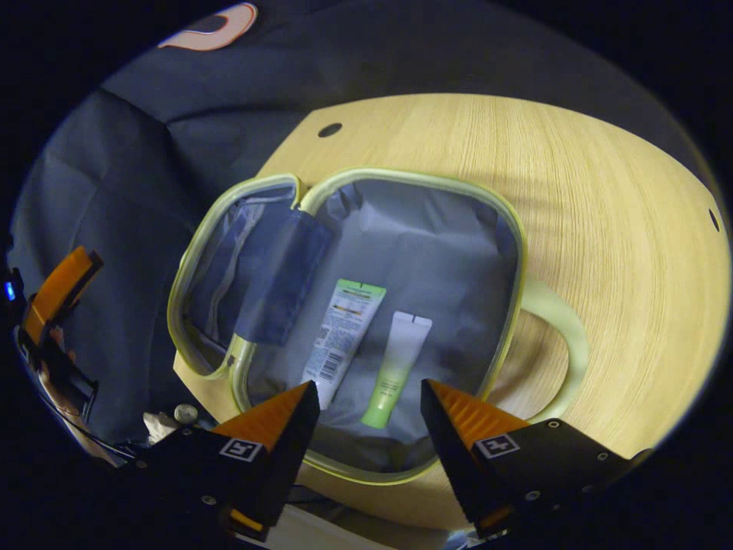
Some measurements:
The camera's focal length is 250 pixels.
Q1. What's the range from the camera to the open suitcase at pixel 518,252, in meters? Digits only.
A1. 0.151

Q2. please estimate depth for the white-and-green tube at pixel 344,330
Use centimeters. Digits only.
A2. 23.1

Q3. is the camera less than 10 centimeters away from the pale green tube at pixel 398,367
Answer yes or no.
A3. No.

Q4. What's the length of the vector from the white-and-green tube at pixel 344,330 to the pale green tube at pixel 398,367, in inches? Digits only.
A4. 2.6

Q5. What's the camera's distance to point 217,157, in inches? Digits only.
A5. 22.6

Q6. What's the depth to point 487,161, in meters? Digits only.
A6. 0.260

